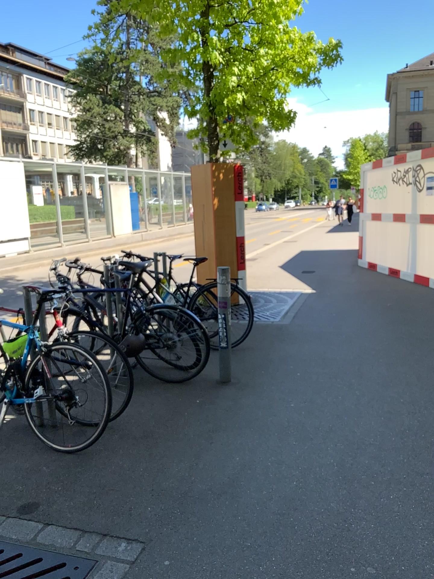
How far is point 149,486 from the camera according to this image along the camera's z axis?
8.32 ft

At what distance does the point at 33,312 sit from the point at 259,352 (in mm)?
2271

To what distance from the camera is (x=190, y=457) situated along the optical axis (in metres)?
2.81

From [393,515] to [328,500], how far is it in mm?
300

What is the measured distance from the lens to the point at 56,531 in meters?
2.24

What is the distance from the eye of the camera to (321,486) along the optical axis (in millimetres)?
2451

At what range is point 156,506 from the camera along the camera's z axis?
236cm

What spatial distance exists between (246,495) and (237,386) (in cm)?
147

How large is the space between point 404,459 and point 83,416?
83.2 inches

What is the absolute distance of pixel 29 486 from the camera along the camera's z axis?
2.61 m

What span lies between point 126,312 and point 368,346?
2.37 metres

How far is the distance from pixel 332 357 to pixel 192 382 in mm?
1335

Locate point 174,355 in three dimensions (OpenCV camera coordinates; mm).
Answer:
(-358, 549, 3961)

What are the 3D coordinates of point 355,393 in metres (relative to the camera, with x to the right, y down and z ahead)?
(1.01, 0.78, 3.60)

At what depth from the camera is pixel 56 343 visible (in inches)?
121

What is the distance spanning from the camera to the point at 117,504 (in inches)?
94.4

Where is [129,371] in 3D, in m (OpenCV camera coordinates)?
(-0.59, 0.55, 3.21)

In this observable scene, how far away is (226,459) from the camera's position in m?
2.76
